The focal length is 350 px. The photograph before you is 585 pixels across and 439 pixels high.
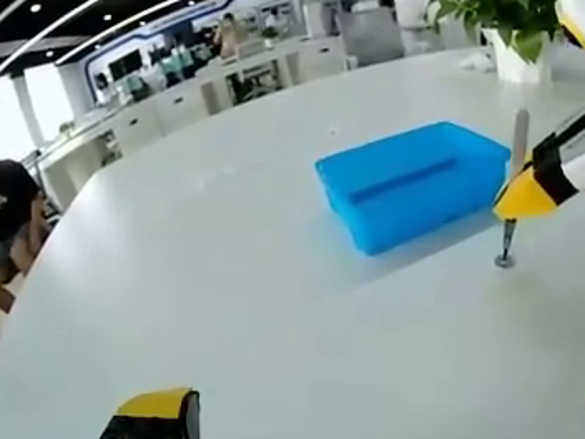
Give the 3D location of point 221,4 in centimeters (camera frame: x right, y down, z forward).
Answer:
(-128.2, -313.5, 449.9)

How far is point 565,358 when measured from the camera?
0.157m

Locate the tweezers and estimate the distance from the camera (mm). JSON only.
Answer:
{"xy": [509, 235], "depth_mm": 231}

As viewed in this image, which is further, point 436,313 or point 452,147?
point 452,147

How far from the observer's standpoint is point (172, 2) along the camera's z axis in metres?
4.415

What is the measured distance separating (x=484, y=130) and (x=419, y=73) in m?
0.463

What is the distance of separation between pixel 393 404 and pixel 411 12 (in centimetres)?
352.0

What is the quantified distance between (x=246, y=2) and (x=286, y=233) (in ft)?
17.316

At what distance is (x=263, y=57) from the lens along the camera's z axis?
9.015 ft

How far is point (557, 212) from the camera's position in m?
0.263

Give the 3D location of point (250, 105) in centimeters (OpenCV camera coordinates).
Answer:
(-14.0, -33.5, 101.5)

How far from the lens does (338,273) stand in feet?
0.992

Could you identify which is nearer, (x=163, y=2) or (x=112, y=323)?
(x=112, y=323)

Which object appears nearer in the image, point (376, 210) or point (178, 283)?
point (376, 210)

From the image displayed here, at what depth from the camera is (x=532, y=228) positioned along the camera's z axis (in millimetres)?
259

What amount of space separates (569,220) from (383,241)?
7.08 inches

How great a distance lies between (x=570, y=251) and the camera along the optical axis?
22.1 centimetres

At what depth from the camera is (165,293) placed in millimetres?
365
